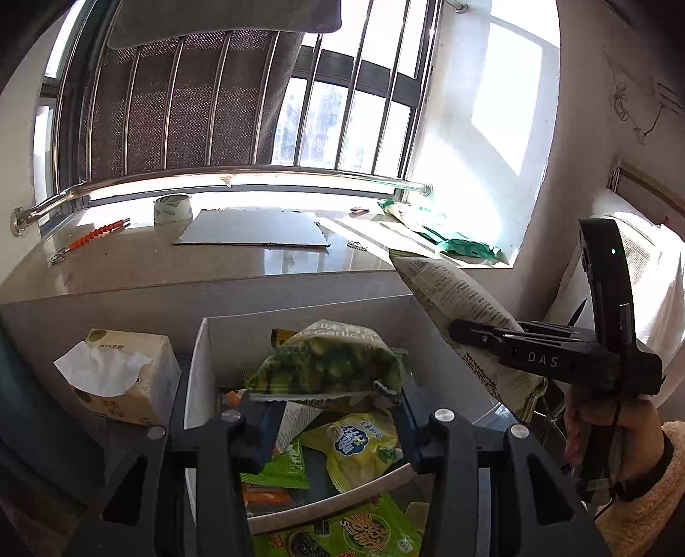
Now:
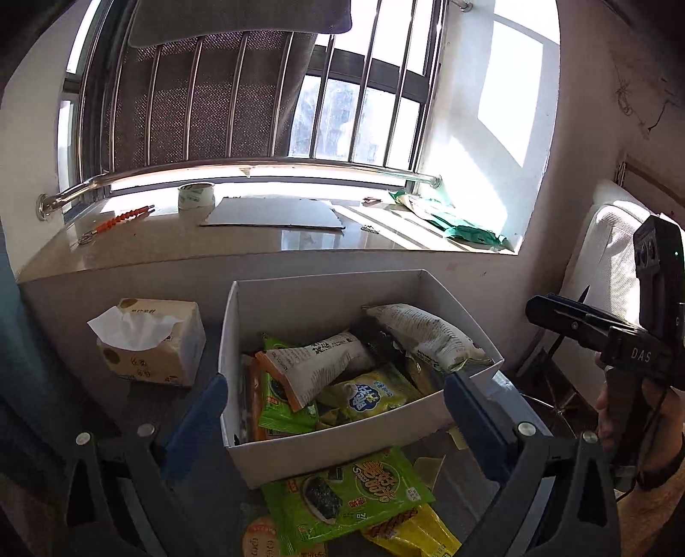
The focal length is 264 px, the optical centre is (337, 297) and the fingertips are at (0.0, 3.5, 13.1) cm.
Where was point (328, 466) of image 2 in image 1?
[314, 519]
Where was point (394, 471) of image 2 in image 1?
[384, 522]
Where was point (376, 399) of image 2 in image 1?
[364, 441]
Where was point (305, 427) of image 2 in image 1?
[287, 479]
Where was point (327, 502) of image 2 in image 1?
[314, 556]
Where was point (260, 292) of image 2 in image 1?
[233, 328]
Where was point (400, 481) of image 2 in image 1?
[391, 533]
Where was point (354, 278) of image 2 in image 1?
[336, 308]
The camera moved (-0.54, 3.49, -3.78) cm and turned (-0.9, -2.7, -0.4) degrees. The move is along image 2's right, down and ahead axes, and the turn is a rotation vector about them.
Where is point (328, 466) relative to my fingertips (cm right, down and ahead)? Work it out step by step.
Match in image 1: (314, 519)
Lens distortion: too large to triangulate
Depth ≈ 21.7 cm
Right of the camera ≈ -0.9 cm
Down from the camera ≈ 16.3 cm
From the fingertips = (right, down, depth) - fingertips = (-0.9, 16.3, 21.7) - (0.0, 3.5, 13.1) = (-0.9, 12.8, 8.6) cm
Would the fingertips close on that exact spot? no
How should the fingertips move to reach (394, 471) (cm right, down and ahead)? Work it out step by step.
Match in image 1: (384, 522)
Lens distortion: too large to triangulate
Depth ≈ 21.2 cm
Right of the camera ≈ 5.6 cm
Down from the camera ≈ 16.9 cm
From the fingertips = (right, down, depth) - fingertips = (5.6, 16.9, 21.2) - (0.0, 3.5, 13.1) = (5.6, 13.4, 8.1) cm
Would the fingertips close on that exact spot? no
